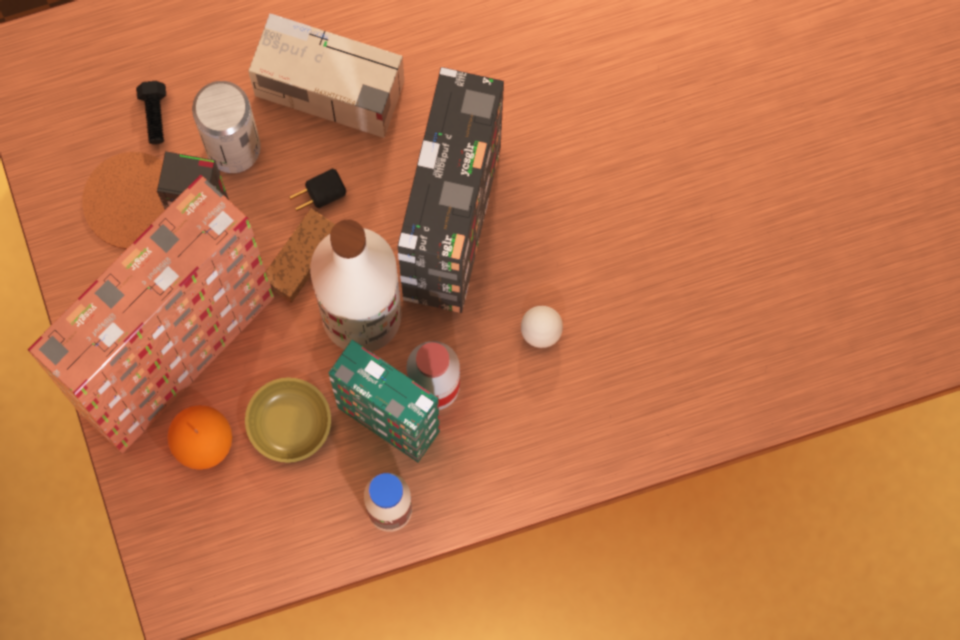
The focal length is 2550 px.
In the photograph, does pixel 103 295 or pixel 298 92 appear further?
pixel 298 92

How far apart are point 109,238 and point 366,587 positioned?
92.3cm

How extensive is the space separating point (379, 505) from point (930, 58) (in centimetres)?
71.1

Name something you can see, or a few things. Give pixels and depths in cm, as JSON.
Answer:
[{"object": "bottle", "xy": [388, 502], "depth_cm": 227.5}, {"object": "bowl", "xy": [288, 420], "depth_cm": 240.8}]

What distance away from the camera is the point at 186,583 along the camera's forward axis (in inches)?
93.66

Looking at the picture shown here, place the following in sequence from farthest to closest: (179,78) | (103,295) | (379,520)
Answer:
(179,78) > (379,520) > (103,295)

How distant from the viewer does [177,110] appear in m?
2.477

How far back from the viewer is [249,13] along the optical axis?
2.499 m

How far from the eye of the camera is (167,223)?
7.031 ft

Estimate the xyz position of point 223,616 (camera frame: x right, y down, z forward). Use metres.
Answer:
(-0.238, 0.275, 2.373)

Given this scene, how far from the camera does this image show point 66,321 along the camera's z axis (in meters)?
2.125

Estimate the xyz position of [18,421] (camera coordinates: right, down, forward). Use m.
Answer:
(-0.593, 0.130, 3.283)

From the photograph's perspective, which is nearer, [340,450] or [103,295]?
[103,295]

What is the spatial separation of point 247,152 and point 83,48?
0.693 ft

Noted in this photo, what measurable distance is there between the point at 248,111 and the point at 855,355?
0.619m

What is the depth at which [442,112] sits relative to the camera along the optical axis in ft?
7.404

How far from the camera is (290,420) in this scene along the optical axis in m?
2.408

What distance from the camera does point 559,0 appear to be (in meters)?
2.504
